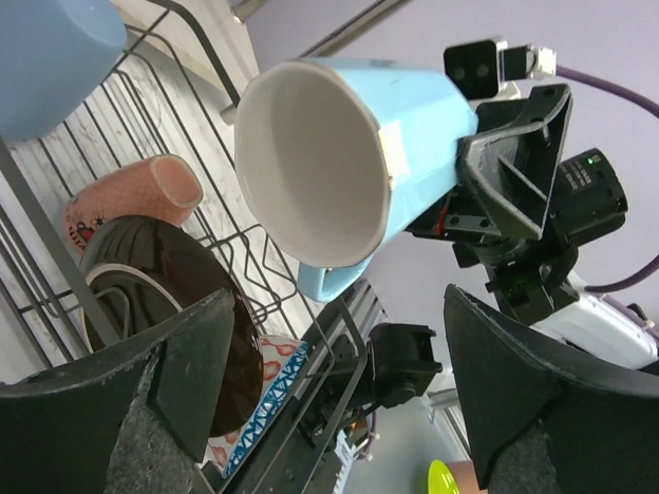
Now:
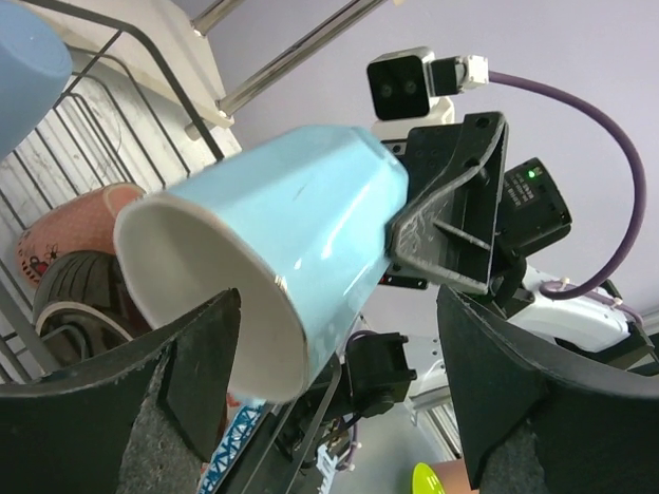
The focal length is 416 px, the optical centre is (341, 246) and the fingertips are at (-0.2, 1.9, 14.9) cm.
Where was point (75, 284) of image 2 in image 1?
[121, 247]
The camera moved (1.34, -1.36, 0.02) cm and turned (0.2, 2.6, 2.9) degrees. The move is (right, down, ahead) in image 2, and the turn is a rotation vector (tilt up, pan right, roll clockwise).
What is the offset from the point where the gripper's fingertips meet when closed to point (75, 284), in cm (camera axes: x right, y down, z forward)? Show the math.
In image 1: (121, 247)
Lens distortion: small
With the camera's turn undone = (121, 247) rotated by (-0.2, -2.6, -2.9) degrees = (97, 260)
Parallax in y = 260 - 284 = -24 px
Pixels from centre = 260 - 246 = 14 px
Depth = (focal length · move down - pixels from centre · move ahead) / parallax = (416 · (-1.36) - 14 · 0.02) / (-24) = (-565.76 - 0.28) / (-24) = -566.04 / (-24) = 23.6 cm
Right of the camera ≈ -15.3 cm
Down from the camera ≈ 2.2 cm
From the fingertips = (right, down, depth) - fingertips = (-15.3, 2.2, 23.6) - (-0.2, 1.9, 14.9) = (-15.1, 0.3, 8.7) cm
Is that point where the fingertips would close? no
